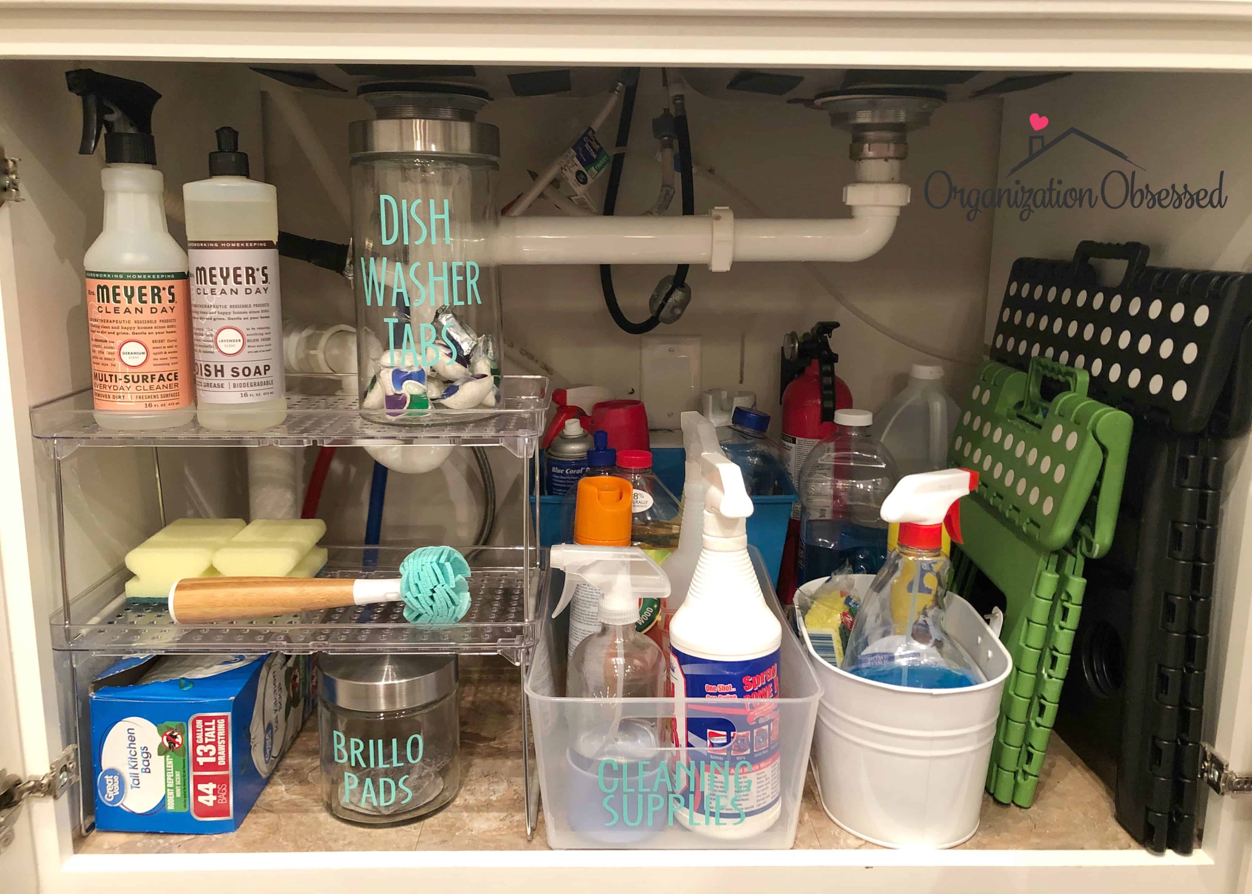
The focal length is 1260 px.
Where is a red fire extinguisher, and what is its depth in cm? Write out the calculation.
Position in the image: (805, 420)
Opposite edges: (785, 602), (818, 324)
Size in the image = sqrt((818 - 785)^2 + (602 - 324)^2) = 280 px
Actual size ≈ 26.4 cm
Depth = focal length * actual size / size in the image = 1260 * 26.4 / 280 = 118.8 cm
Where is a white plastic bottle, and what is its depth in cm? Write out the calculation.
Position in the image: (726, 667)
Opposite edges: (719, 453), (730, 837)
Size in the image = sqrt((730 - 719)^2 + (837 - 453)^2) = 384 px
Actual size ≈ 27.0 cm
Depth = focal length * actual size / size in the image = 1260 * 27.0 / 384 = 88.6 cm
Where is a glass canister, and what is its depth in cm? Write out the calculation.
Position in the image: (426, 250)
Opposite edges: (421, 85), (426, 421)
Size in the image = sqrt((426 - 421)^2 + (421 - 85)^2) = 336 px
Actual size ≈ 25.9 cm
Depth = focal length * actual size / size in the image = 1260 * 25.9 / 336 = 97.1 cm
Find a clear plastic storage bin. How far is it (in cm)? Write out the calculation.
Position in the image: (651, 759)
Opposite edges: (536, 751), (806, 756)
Size in the image = sqrt((806 - 536)^2 + (756 - 751)^2) = 270 px
Actual size ≈ 19.4 cm
Depth = focal length * actual size / size in the image = 1260 * 19.4 / 270 = 90.5 cm
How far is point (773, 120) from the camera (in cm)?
122.7
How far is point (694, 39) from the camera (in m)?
0.806
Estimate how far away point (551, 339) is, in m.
1.263
